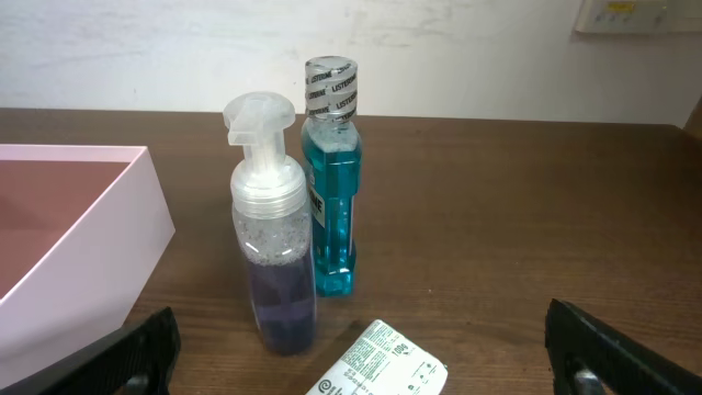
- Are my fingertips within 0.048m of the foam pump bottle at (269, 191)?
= nope
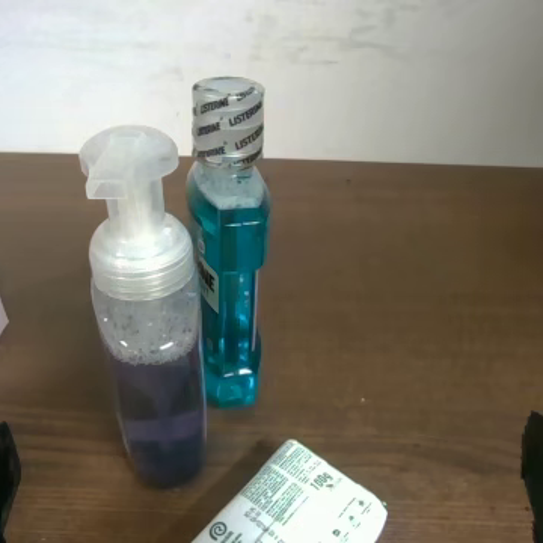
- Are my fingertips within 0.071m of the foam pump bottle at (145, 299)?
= nope
